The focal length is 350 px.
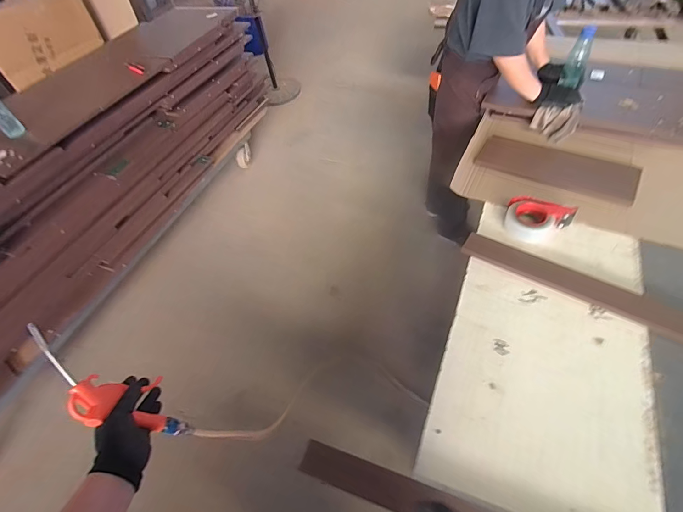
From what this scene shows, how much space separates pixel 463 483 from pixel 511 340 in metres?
0.311

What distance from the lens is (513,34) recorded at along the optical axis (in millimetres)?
1061

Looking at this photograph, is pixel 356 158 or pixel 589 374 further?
pixel 356 158

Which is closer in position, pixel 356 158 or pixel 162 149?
pixel 162 149

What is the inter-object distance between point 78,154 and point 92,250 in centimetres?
37.6

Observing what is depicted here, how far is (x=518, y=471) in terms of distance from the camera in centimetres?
63.2

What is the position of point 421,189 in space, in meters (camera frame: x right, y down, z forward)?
(0.509, -0.421, 2.219)

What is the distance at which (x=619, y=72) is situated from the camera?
1327 millimetres

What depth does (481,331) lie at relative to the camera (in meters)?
0.799

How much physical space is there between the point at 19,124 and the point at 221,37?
3.255 feet

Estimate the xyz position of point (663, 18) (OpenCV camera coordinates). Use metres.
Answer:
(1.635, -1.208, 1.777)

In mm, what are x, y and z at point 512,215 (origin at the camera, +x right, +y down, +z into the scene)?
(476, -113, 973)

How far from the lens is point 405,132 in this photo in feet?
7.378

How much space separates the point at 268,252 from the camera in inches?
78.27

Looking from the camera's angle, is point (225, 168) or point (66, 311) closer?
point (66, 311)

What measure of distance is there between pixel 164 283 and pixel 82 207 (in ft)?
1.645

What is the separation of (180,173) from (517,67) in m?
1.536

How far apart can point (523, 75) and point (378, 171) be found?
47.00 inches

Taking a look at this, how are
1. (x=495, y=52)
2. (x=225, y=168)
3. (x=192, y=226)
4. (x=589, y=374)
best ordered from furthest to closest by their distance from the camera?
(x=225, y=168) > (x=192, y=226) > (x=495, y=52) > (x=589, y=374)

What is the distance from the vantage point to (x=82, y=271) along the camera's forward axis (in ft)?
4.613

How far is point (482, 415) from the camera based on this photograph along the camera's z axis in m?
0.691

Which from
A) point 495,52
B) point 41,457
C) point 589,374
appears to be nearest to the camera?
point 589,374

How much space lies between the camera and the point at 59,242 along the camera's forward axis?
129.6cm
